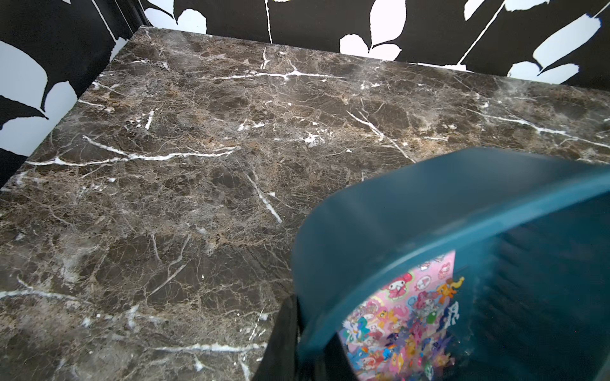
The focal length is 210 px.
camera range to the point at (271,229) ... 10.8 inches
camera range to the point at (74,58) ... 14.5 inches
camera range to the point at (132,124) ... 13.3 inches
camera range to the point at (78,18) ... 14.5 inches
